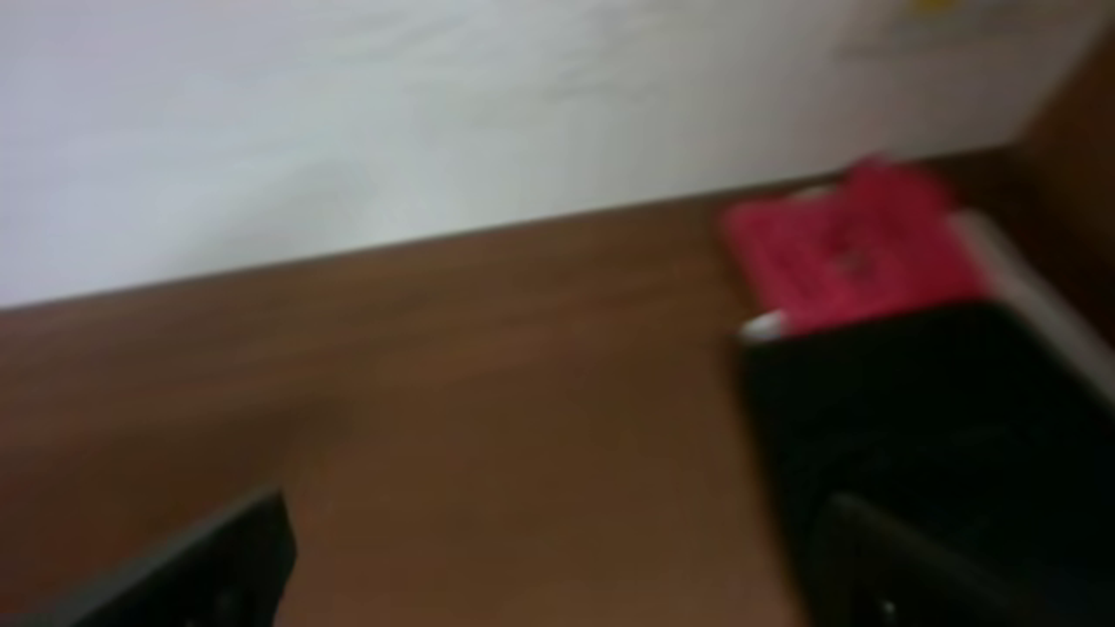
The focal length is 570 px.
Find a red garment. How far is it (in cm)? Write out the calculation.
Position in the image: (849, 255)
Opposite edges: (756, 288), (947, 222)
Size in pixels = √((947 - 756)² + (288 - 222)²) = 202 px
True size ≈ 16.7 cm
Distance from the camera = focal length · true size / size in pixels = 570 · 16.7 / 202 = 47.1 cm
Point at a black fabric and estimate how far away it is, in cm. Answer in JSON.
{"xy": [924, 411], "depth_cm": 38.1}
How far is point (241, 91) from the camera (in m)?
0.39
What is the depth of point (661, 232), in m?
0.51
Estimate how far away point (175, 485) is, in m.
0.41
